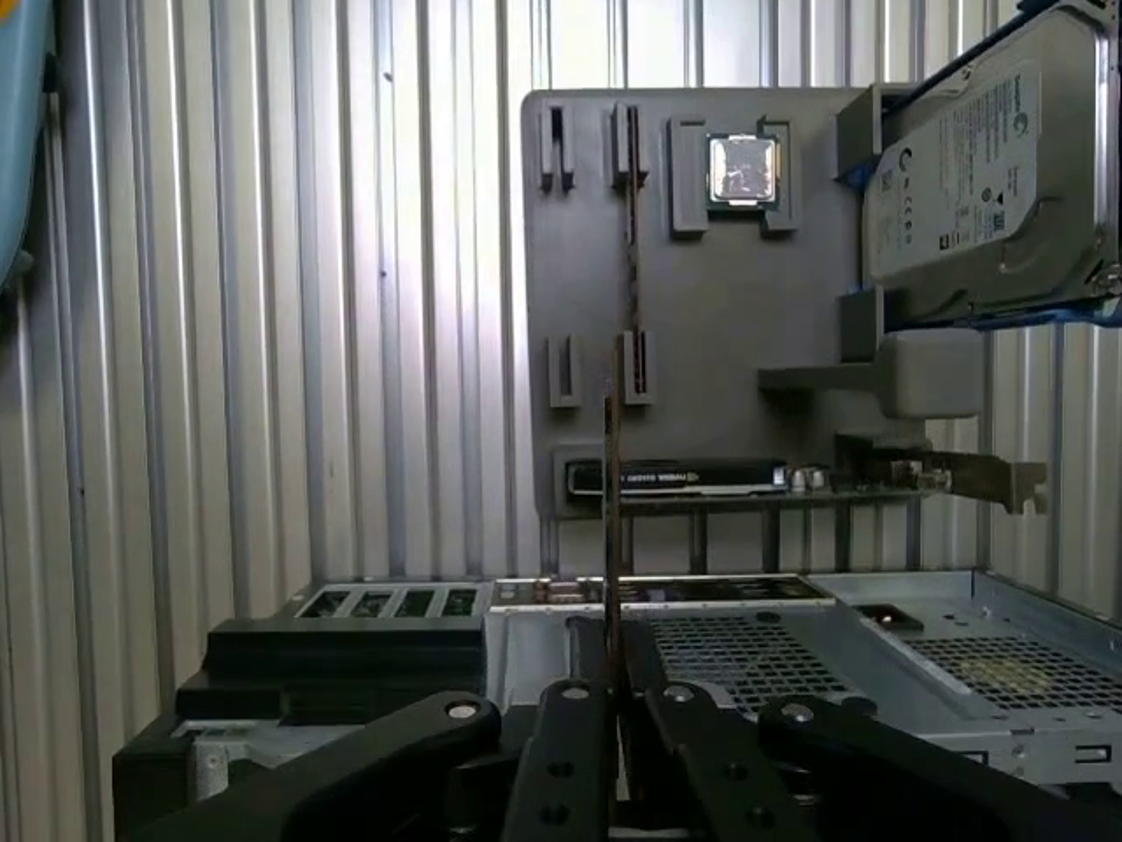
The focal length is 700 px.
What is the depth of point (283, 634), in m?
0.221
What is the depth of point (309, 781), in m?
0.087
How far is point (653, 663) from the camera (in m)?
0.131
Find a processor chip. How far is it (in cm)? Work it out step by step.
Pixel: (742, 158)
Edge pixels: (742, 134), (742, 207)
Size in pixels = 207 - 134 = 73 px
True size: about 3.5 cm
Depth = focal length * true size / size in pixels = 700 * 3.5 / 73 = 33.6 cm
